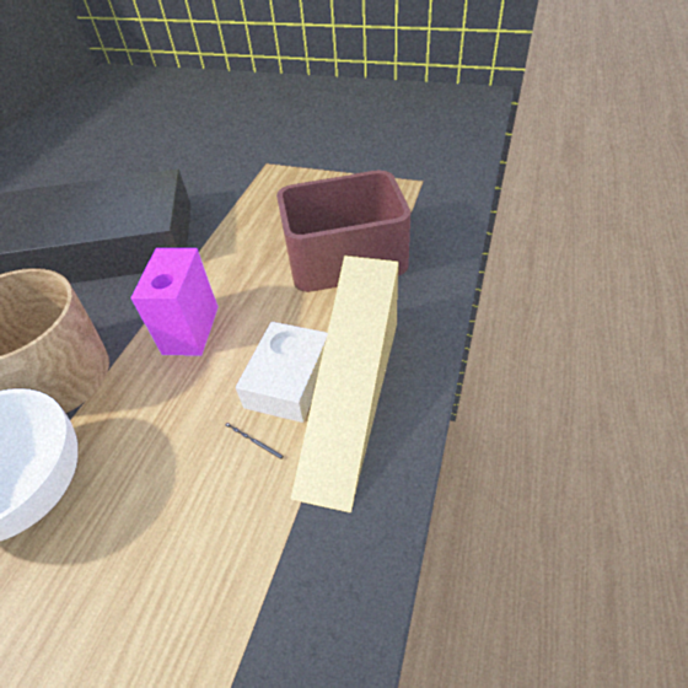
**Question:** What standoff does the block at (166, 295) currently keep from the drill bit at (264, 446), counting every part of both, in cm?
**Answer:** roughly 7.9 centimetres

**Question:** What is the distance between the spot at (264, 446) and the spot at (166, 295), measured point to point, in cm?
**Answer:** roughly 14.1 centimetres

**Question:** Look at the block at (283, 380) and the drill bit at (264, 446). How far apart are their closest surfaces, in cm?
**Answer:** roughly 1.7 centimetres

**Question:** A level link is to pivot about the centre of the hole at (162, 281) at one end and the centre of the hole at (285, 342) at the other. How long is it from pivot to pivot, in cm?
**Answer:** roughly 10.2 centimetres

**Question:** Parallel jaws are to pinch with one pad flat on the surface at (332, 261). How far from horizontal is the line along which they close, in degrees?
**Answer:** roughly 0 degrees

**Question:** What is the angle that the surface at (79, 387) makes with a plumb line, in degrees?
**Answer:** roughly 5 degrees

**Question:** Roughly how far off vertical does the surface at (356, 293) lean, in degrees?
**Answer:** roughly 67 degrees

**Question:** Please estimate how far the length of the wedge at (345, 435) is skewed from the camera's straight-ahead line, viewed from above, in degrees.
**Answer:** roughly 18 degrees

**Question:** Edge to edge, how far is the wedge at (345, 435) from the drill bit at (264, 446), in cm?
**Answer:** roughly 1.5 centimetres

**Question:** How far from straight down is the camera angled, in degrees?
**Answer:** roughly 41 degrees

